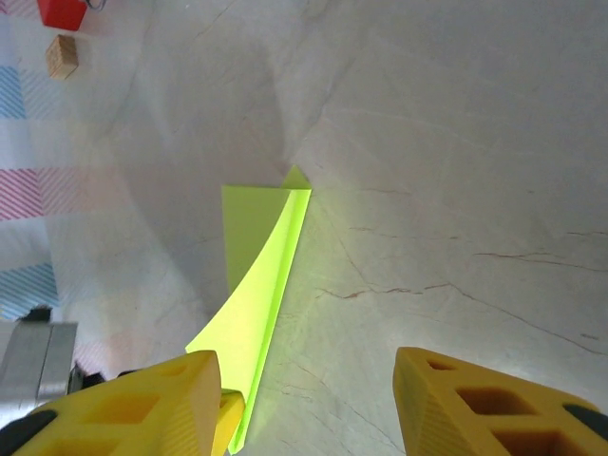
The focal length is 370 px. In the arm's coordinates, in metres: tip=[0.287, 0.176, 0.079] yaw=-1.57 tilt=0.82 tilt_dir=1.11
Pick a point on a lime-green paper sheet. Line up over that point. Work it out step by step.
Lime-green paper sheet: at (262, 218)
Spot straight below the gripper: (432, 302)
Gap right in the picture ~ -0.100 m
Gap up in the picture ~ 0.027 m
Picture right, in the arm's axes = (cos(yaw), sin(yaw)) = (cos(-1.57), sin(-1.57)) = (0.001, -1.000)
Picture up, in the arm's axes = (-sin(yaw), cos(yaw)) = (1.000, 0.001)
Move = gap right * picture right + gap up * picture up = -0.100 * (0.001, -1.000) + 0.027 * (1.000, 0.001) = (0.027, 0.100) m
Target = tip + move = (0.287, 0.176) + (0.027, 0.100) = (0.314, 0.276) m
Length of the move = sqrt(0.027**2 + 0.100**2) = 0.104 m
Already lined up (within 0.02 m)? 0.104 >= 0.02, so no
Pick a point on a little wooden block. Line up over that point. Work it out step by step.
Little wooden block: at (62, 57)
Spot straight below the gripper: (432, 302)
Gap right in the picture ~ -0.391 m
Gap up in the picture ~ 0.178 m
Picture right, in the arm's axes = (cos(yaw), sin(yaw)) = (cos(-1.57), sin(-1.57)) = (0.001, -1.000)
Picture up, in the arm's axes = (-sin(yaw), cos(yaw)) = (1.000, 0.001)
Move = gap right * picture right + gap up * picture up = -0.391 * (0.001, -1.000) + 0.178 * (1.000, 0.001) = (0.178, 0.391) m
Target = tip + move = (0.287, 0.176) + (0.178, 0.391) = (0.465, 0.567) m
Length of the move = sqrt(0.178**2 + 0.391**2) = 0.430 m
Already lined up (within 0.02 m)? 0.430 >= 0.02, so no
